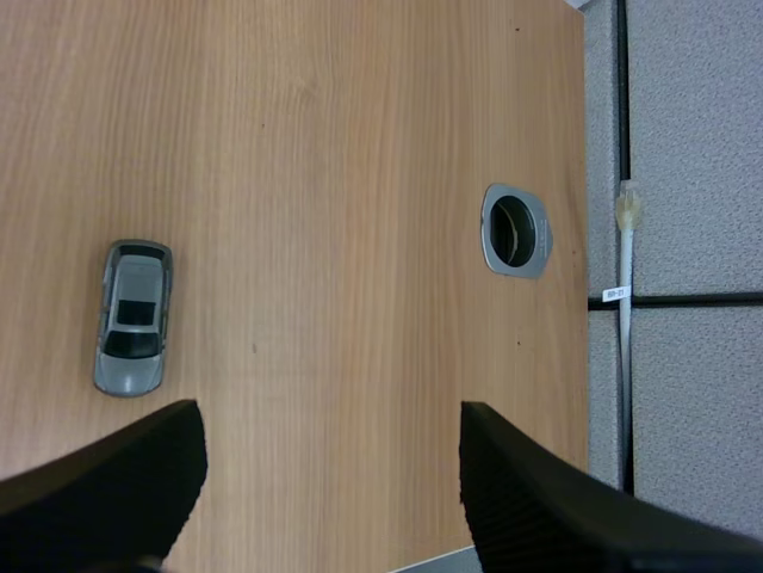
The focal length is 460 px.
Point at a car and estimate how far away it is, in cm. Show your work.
Position in the image: (132, 316)
Edge pixels: (126, 397), (141, 240)
Span in pixels = sqrt((141 - 126)^2 + (397 - 240)^2) = 158 px
Actual span: about 6.8 cm
Depth = focal length * actual span / span in pixels = 460 * 6.8 / 158 = 19.8 cm
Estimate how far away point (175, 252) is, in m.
0.22
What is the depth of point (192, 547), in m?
0.22
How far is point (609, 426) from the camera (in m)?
0.41
